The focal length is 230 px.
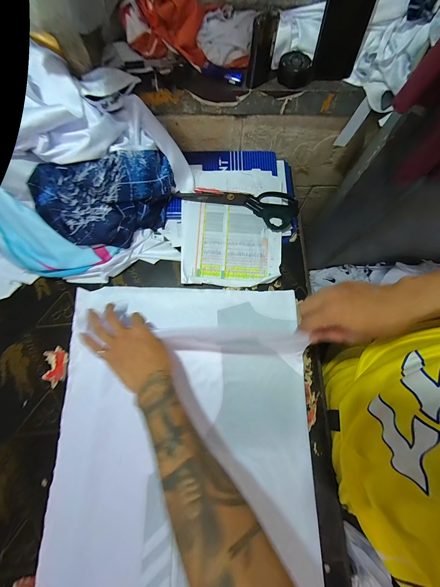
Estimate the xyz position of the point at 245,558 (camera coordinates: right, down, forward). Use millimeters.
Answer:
(22, 225, 196)

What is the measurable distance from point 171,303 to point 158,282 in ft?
0.189

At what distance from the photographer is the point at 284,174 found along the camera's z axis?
0.575 meters

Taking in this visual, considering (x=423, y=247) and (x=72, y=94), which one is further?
(x=423, y=247)

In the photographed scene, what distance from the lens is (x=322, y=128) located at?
52.0cm

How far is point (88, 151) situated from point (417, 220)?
1.012 m

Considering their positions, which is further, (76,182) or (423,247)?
(423,247)

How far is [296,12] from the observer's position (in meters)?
0.400

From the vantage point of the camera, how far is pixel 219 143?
54.7cm

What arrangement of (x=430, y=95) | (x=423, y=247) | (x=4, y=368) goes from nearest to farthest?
(x=430, y=95)
(x=4, y=368)
(x=423, y=247)

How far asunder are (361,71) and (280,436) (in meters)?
0.692

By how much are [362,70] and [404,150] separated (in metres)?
0.167

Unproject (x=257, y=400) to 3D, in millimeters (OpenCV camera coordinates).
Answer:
(72, 205, 442)

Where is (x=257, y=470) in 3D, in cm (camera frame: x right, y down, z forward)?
(6.6, 31.3, 40.8)

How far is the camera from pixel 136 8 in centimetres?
37.6

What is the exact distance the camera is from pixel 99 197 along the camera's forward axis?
1.432 feet

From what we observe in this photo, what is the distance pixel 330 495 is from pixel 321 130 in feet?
2.457

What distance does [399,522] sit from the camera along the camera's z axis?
23.9 centimetres

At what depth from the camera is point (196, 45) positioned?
0.416m

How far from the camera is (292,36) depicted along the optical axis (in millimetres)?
414

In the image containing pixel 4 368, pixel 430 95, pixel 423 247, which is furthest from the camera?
pixel 423 247

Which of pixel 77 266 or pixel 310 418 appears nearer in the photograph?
pixel 310 418

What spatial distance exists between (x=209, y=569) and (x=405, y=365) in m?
0.287
